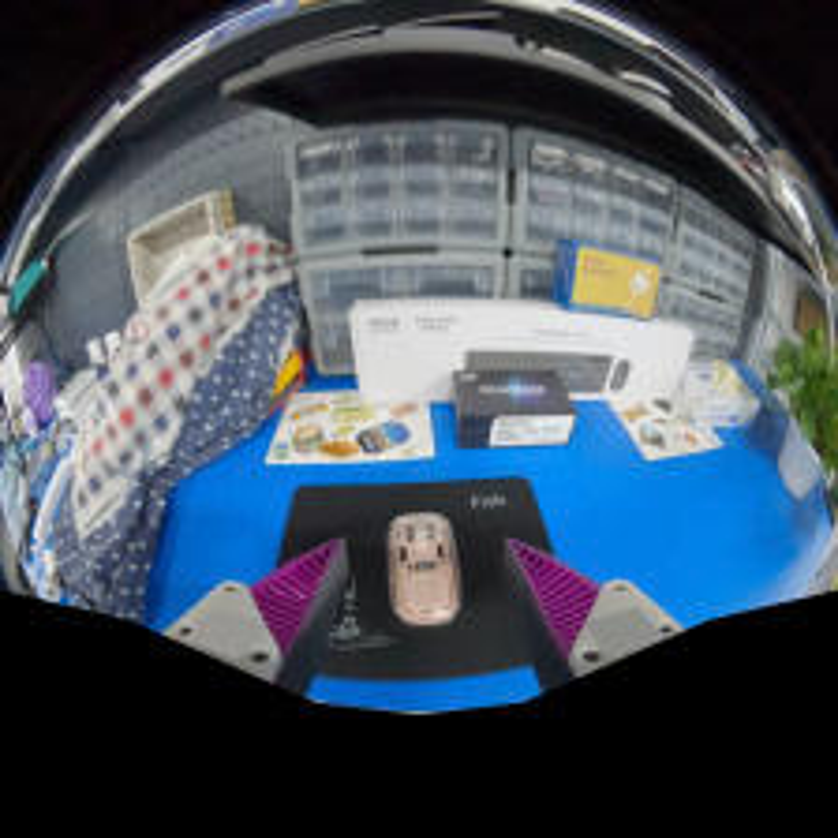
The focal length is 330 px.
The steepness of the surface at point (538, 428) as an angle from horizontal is 89°.
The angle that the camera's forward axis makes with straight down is 51°.
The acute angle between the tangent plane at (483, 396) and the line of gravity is 87°.
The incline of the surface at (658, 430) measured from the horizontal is 0°.
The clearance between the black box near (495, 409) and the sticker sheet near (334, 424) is 2.7 cm.
